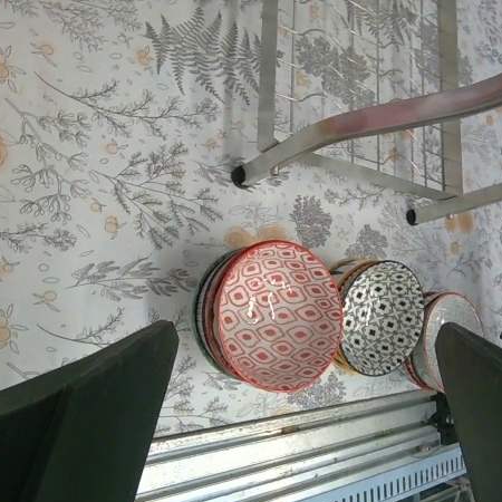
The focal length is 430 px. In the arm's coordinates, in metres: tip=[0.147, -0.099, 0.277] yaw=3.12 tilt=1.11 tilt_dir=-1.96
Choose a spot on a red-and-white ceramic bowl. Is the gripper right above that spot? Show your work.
Red-and-white ceramic bowl: pixel (279, 306)
Spot straight below the gripper: (117, 324)
Offset right in the picture ≈ 0.124 m
Offset up in the picture ≈ 0.017 m
Picture right, in the arm's axes = (cos(yaw), sin(yaw)) = (cos(3.12), sin(3.12)) = (-1.000, 0.022)
Picture up, in the arm's axes = (-sin(yaw), cos(yaw)) = (-0.022, -1.000)
Move = offset right * picture right + offset up * picture up = 0.124 * (-1.000, 0.022) + 0.017 * (-0.022, -1.000) = (-0.124, -0.014) m
Goal = tip + move = (0.147, -0.099) + (-0.124, -0.014) = (0.023, -0.113) m
Distance to move = sqrt((-0.124)^2 + (-0.014)^2) = 0.125 m
Lined up (within 0.02 m)? 0.125 >= 0.02, so no
